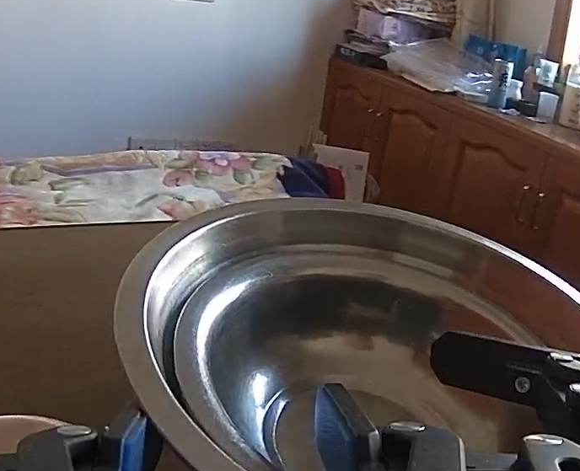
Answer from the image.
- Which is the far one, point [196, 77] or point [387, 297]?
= point [196, 77]
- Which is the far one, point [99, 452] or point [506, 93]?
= point [506, 93]
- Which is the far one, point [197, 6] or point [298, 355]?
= point [197, 6]
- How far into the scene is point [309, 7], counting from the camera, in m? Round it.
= 2.3
